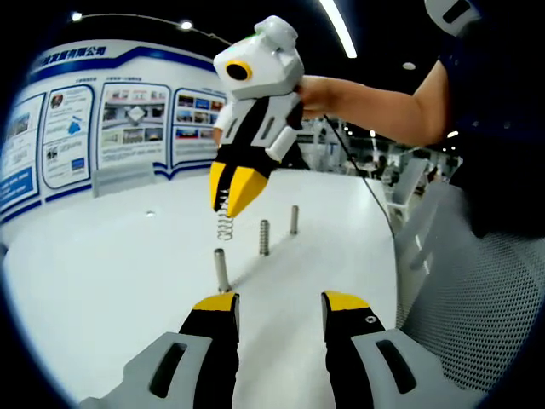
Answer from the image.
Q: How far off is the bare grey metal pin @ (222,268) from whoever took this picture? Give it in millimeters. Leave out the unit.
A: 184
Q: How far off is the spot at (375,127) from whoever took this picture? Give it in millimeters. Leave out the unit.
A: 220
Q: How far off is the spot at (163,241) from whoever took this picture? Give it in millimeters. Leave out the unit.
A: 296
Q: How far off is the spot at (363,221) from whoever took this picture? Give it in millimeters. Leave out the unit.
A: 453
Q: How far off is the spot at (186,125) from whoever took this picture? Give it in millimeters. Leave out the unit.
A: 1978
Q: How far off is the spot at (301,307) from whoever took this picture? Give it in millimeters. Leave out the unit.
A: 183
